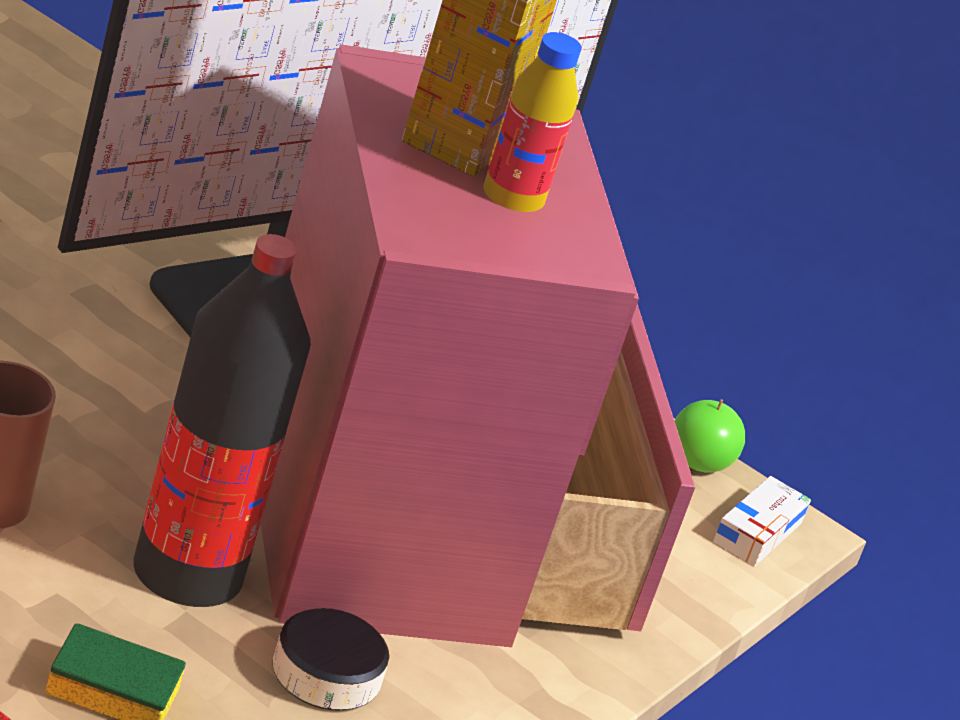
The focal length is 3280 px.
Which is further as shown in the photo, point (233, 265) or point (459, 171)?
point (233, 265)

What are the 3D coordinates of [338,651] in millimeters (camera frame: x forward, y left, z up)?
(2479, 107, -220)

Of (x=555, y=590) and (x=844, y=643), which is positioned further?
(x=844, y=643)

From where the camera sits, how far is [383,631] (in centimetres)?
256.5

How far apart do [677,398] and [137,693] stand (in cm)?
209.9

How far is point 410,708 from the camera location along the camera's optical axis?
8.210 feet

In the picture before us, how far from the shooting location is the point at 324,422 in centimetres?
246.5

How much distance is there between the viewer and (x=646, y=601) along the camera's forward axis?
261.2 centimetres

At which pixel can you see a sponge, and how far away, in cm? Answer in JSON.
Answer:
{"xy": [114, 676], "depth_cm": 240.2}

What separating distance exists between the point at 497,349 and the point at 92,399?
450 mm

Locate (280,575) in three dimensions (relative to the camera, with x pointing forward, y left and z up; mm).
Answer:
(2545, 155, -167)

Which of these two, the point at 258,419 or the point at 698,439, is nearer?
the point at 258,419

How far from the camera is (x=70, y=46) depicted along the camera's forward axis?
3.17m

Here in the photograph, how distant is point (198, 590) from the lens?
2524 millimetres

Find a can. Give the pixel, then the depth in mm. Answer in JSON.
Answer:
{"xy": [330, 659], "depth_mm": 2469}

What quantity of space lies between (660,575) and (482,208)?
1.150 ft

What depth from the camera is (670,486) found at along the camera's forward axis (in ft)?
8.43

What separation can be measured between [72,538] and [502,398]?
372 millimetres

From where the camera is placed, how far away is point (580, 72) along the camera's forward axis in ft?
9.52
